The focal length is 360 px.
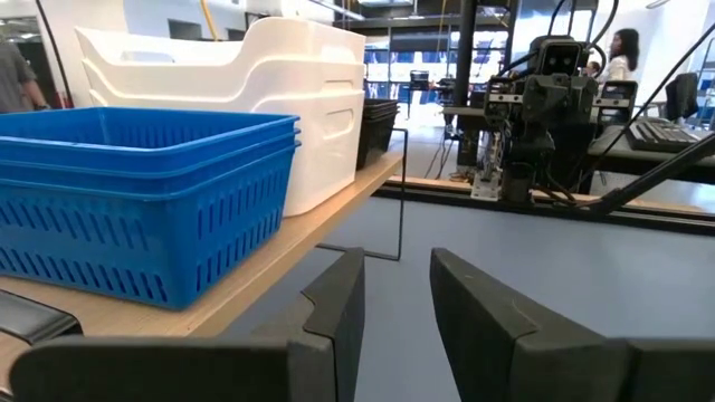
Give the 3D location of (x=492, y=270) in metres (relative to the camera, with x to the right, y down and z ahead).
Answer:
(0.176, 0.089, 0.482)

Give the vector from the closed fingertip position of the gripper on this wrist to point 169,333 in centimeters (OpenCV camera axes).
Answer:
(-8.7, 3.3, 3.4)

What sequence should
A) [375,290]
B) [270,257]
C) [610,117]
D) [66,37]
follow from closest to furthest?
[270,257] < [375,290] < [610,117] < [66,37]

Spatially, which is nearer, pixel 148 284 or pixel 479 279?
pixel 479 279

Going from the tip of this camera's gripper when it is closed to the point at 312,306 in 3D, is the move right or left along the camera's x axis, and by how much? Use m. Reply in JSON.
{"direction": "left", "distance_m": 0.019}

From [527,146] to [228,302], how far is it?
2.010ft

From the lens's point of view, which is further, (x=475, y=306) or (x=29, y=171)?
(x=29, y=171)

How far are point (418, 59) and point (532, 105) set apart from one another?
12.417ft

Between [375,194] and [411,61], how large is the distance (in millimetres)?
3618

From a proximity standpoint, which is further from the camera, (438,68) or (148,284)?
(438,68)

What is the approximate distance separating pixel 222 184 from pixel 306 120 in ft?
0.325

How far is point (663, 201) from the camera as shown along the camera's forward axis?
27.64 inches

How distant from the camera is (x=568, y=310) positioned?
1.304ft

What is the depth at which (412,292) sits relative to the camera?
0.435 m

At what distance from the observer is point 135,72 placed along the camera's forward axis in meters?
0.251

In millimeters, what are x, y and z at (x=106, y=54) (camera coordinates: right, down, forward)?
(-191, -113, 270)

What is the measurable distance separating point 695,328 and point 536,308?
448 millimetres

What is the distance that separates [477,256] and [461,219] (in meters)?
0.140

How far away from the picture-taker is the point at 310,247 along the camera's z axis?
0.238 meters

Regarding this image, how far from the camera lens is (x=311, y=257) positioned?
51.4 centimetres

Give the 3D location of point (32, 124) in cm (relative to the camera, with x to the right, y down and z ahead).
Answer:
(-19.2, -4.7, 20.9)

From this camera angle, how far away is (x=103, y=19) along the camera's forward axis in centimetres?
454.2

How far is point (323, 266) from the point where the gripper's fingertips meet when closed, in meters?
0.390

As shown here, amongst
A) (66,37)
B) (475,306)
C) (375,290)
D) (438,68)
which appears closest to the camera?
(475,306)

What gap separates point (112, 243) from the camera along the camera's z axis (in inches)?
5.61

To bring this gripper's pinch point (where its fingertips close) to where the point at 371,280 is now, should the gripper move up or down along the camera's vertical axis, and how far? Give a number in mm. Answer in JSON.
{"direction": "down", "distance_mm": 78}

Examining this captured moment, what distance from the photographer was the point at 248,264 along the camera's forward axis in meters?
0.198
